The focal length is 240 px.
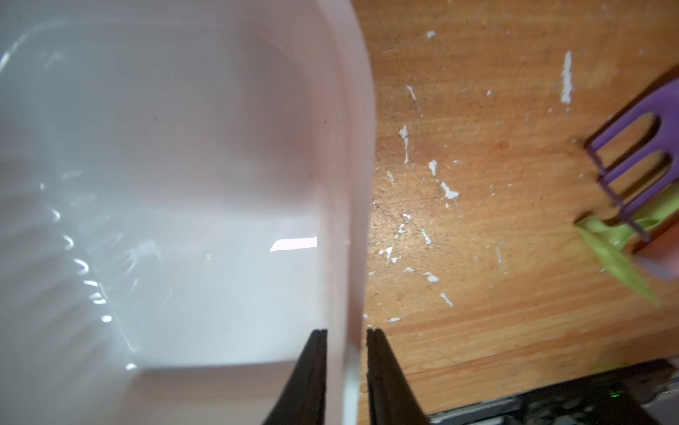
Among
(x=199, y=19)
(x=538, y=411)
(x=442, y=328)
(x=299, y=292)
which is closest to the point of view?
(x=199, y=19)

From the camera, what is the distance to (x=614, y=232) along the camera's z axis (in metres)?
0.19

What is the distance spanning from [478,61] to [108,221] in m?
0.21

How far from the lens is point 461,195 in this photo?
0.520 feet

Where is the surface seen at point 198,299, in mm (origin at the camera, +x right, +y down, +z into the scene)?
(-89, 54, 147)

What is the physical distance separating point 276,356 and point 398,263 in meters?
0.11

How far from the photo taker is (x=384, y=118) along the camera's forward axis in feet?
0.43

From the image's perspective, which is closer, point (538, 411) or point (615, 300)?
point (615, 300)

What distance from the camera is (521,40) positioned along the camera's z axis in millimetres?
128

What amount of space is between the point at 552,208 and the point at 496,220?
0.148ft

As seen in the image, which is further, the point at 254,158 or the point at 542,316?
the point at 542,316

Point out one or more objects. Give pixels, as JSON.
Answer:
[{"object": "box wall", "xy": [349, 147]}]

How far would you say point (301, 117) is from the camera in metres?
0.12

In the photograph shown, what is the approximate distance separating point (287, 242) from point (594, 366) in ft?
1.22

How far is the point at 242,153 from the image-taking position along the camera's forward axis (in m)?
0.12

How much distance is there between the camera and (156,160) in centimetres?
11.7

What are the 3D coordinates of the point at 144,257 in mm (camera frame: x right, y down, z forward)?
(-112, 27, 134)

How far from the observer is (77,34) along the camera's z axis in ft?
0.32
